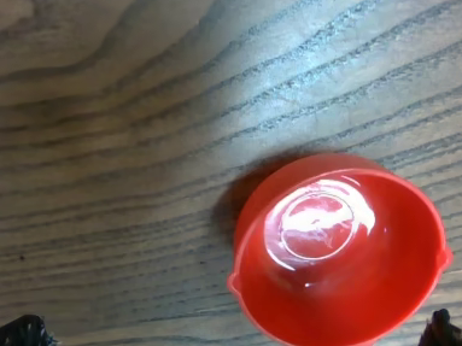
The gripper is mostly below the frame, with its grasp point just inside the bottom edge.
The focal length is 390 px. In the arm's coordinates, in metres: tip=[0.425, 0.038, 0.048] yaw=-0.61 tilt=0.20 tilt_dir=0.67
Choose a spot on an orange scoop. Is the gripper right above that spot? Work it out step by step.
Orange scoop: pixel (338, 265)
Spot straight below the gripper: (232, 292)
Offset right in the image ≈ 0.040 m
Offset up in the image ≈ -0.004 m
Image right, in the arm's axes = (cos(yaw), sin(yaw)) = (cos(-0.61), sin(-0.61)) = (0.820, -0.573)
Image up, in the arm's axes = (-sin(yaw), cos(yaw)) = (0.573, 0.820)
Move = offset right * image right + offset up * image up = 0.040 * (0.820, -0.573) + (-0.004) * (0.573, 0.820) = (0.031, -0.026) m
New position = tip + move = (0.425, 0.038) + (0.031, -0.026) = (0.456, 0.012) m
Length of the move = sqrt(0.031^2 + (-0.026)^2) = 0.040 m
Lined up (within 0.02 m)? 0.040 >= 0.02, so no
